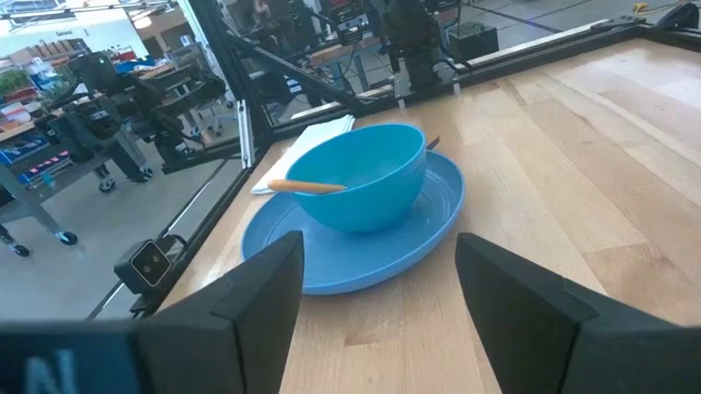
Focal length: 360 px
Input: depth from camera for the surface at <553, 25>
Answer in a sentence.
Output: From the lens, the surface at <553, 25> is about 297.4 cm away.
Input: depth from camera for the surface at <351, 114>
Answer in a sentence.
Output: From the lens, the surface at <351, 114> is about 74.9 cm away.
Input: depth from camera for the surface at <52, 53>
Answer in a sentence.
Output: From the lens, the surface at <52, 53> is about 296.7 cm away.
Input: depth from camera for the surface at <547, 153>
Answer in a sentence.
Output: From the lens, the surface at <547, 153> is about 40.1 cm away.
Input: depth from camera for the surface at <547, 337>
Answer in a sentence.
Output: From the lens, the surface at <547, 337> is about 6.4 cm away.
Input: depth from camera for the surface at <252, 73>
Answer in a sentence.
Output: From the lens, the surface at <252, 73> is about 74.8 cm away.
